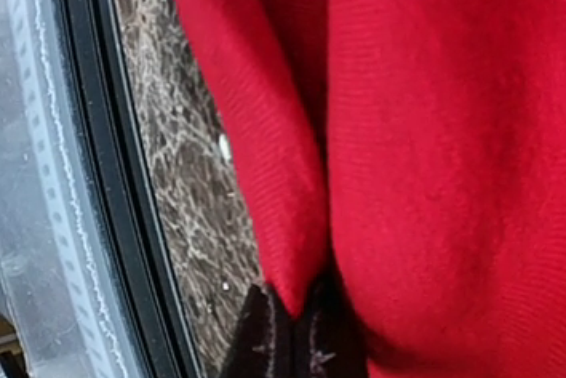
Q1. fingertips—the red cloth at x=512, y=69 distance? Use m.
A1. Something like 0.050m.

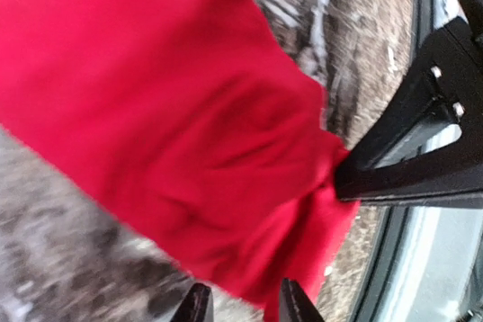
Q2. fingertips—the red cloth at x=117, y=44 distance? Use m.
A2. Something like 0.084m.

